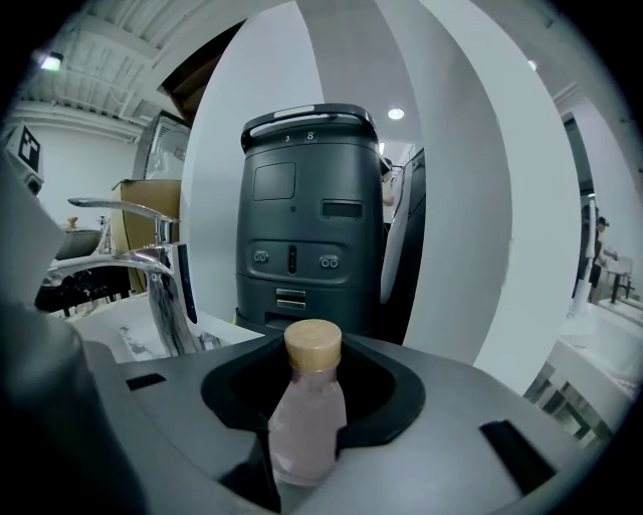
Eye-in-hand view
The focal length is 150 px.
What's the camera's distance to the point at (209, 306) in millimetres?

604

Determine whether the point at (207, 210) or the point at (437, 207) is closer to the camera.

point at (437, 207)

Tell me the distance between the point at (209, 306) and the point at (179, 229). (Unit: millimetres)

364

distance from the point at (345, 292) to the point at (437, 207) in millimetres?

326

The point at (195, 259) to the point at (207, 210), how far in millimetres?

209

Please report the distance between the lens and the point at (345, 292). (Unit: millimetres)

455

